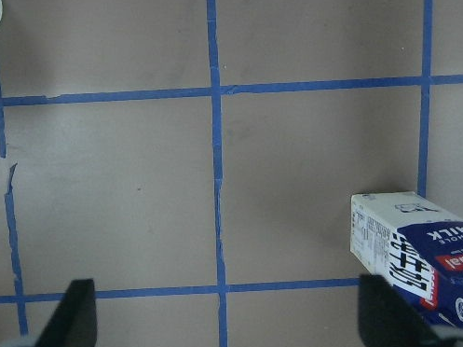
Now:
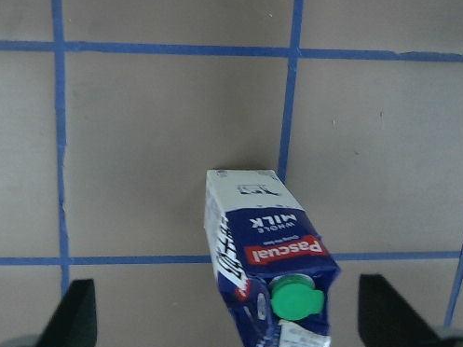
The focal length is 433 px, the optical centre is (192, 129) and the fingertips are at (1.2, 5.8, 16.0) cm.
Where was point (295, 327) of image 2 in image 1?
out of view
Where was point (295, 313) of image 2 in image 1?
out of view
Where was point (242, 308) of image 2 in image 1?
[436, 315]
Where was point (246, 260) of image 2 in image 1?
[443, 267]
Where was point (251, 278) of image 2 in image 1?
[455, 283]
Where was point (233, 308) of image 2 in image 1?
[426, 316]
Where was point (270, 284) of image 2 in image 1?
out of view
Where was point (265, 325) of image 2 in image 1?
out of view
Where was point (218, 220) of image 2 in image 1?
[387, 237]
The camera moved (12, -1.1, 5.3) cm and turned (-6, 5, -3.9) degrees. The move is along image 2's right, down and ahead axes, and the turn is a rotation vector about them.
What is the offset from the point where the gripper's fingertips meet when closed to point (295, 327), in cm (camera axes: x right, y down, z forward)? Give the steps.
Match in image 1: out of view, so can't triangulate
Depth by eye ~ 30.4 cm
Right of the camera = (x - centre x) * depth / focal length = (295 - 192) * 30.4 / 433 = 7.2 cm
Down from the camera = (y - centre y) * depth / focal length = (327 - 129) * 30.4 / 433 = 13.9 cm
From the fingertips = (right, down, depth) - fingertips = (7.2, 13.9, 30.4) - (1.2, 5.8, 16.0) = (6.0, 8.1, 14.4) cm
Would the fingertips close on that exact spot? no
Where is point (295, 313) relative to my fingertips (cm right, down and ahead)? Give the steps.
Match in image 1: out of view, so can't triangulate
Depth by eye ~ 30.1 cm
Right of the camera = (x - centre x) * depth / focal length = (295 - 192) * 30.1 / 433 = 7.2 cm
Down from the camera = (y - centre y) * depth / focal length = (313 - 129) * 30.1 / 433 = 12.8 cm
From the fingertips = (right, down, depth) - fingertips = (7.2, 12.8, 30.1) - (1.2, 5.8, 16.0) = (6.0, 7.0, 14.1) cm
Would the fingertips close on that exact spot? no
